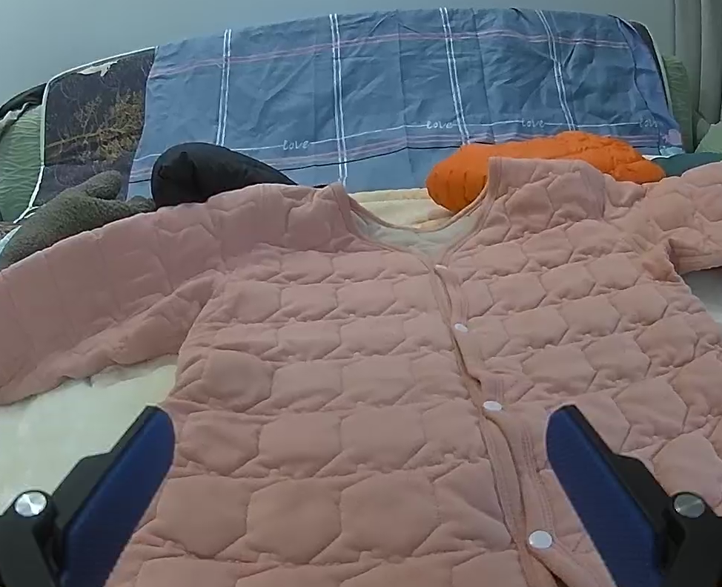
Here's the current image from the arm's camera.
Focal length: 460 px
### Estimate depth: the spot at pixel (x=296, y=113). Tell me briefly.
Looks like 43 in.

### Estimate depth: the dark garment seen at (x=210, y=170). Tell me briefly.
Looks like 18 in.

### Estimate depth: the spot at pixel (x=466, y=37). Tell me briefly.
Looks like 43 in.

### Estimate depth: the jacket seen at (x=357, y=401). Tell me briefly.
Looks like 11 in.

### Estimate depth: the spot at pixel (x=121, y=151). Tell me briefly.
Looks like 45 in.

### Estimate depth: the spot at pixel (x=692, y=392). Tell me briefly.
Looks like 9 in.

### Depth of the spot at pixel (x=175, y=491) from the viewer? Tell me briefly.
9 in or so.

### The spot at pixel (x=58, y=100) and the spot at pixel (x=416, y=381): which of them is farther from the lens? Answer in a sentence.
The spot at pixel (x=58, y=100) is the farther one.

